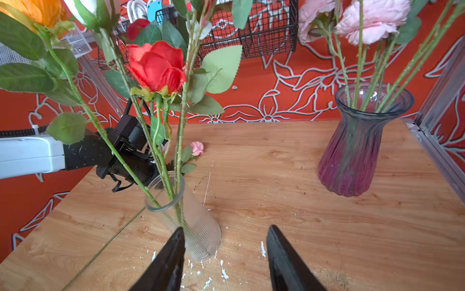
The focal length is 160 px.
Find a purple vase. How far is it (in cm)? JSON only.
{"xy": [347, 162], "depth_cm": 32.8}
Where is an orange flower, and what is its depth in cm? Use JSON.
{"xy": [46, 11], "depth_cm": 18.9}
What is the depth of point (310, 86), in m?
0.536
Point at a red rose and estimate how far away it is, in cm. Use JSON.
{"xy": [157, 61], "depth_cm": 17.4}
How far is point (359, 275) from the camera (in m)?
0.282
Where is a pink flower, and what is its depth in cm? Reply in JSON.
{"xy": [385, 13], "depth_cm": 20.6}
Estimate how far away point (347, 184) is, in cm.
35.3
